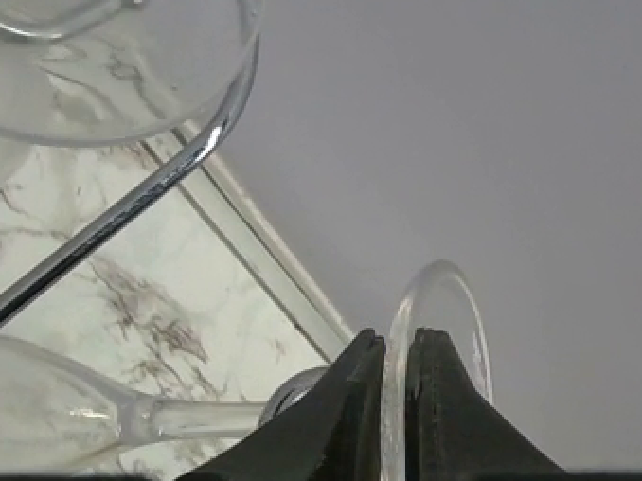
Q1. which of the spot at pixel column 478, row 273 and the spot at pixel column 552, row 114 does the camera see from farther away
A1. the spot at pixel column 478, row 273

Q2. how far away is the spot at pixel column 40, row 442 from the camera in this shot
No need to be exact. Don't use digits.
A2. eighteen inches

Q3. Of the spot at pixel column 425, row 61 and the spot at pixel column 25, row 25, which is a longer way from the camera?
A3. the spot at pixel column 425, row 61

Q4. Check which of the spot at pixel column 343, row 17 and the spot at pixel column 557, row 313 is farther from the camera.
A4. the spot at pixel column 557, row 313

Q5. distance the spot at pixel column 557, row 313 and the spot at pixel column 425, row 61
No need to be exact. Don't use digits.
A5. eight inches

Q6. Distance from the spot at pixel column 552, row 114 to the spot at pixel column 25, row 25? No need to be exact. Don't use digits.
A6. twelve inches

